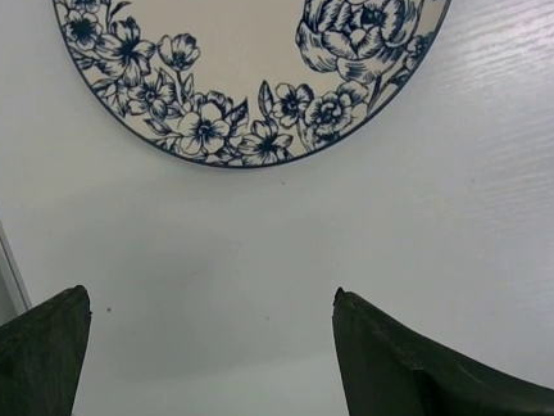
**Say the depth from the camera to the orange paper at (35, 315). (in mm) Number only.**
Can't see any orange paper

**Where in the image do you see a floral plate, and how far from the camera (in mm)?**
(254, 8), 284 millimetres

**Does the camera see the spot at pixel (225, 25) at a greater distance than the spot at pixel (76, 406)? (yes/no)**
No

